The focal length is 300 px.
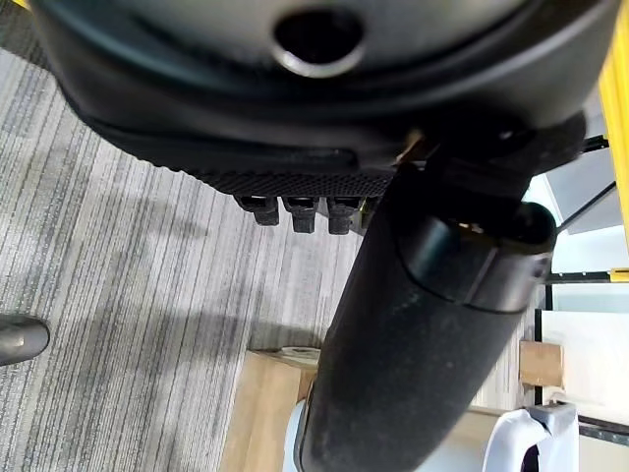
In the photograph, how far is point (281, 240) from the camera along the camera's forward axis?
0.688m

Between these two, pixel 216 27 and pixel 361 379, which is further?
pixel 361 379

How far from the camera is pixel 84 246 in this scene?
0.461 meters

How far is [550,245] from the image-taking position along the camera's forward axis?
0.206 ft

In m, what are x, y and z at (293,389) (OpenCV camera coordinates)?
(-0.057, 0.235, 0.504)

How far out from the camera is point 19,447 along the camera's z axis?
40.4 cm

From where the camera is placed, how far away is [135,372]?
48.9 cm

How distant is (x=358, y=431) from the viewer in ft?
0.282

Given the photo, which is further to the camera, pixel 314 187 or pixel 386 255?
pixel 314 187

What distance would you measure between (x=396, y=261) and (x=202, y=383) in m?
0.592

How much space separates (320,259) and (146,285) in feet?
1.292

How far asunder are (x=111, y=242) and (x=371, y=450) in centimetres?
53.7

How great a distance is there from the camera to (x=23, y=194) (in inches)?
16.58

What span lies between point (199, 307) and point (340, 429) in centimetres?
52.8

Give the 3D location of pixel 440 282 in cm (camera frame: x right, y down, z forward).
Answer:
(2.4, 0.7, 6.3)

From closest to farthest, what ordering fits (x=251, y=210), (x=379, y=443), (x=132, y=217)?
(x=379, y=443)
(x=251, y=210)
(x=132, y=217)

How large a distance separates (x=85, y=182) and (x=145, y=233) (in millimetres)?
112

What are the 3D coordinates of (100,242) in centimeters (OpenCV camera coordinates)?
(-35.7, -1.2, 47.3)

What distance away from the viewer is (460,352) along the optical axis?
0.229 ft

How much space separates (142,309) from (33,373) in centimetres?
15.4

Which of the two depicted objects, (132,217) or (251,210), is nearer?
(251,210)

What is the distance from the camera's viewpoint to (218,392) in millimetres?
567

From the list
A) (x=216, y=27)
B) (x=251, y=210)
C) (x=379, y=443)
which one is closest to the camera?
(x=216, y=27)
